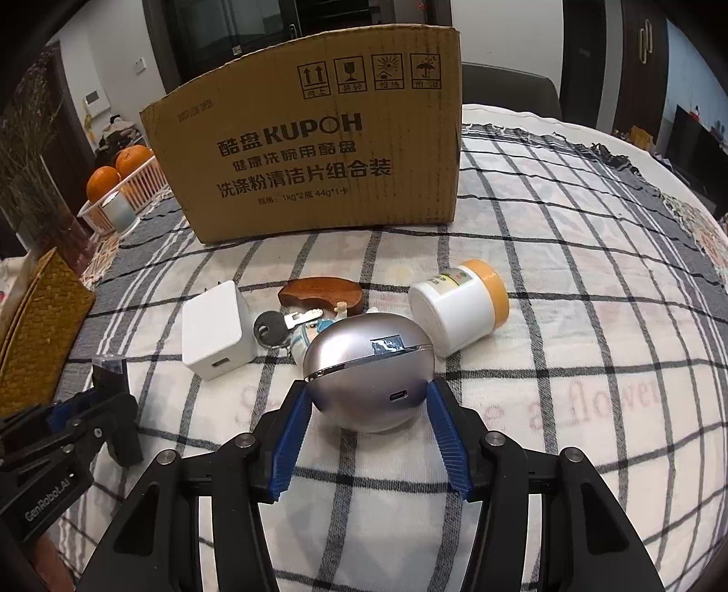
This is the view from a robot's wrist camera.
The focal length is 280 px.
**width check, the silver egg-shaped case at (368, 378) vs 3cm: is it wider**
Yes

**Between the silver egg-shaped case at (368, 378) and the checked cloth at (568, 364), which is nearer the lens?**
The silver egg-shaped case

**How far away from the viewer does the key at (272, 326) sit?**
163mm

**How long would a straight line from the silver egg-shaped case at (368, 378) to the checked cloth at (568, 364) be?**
122mm

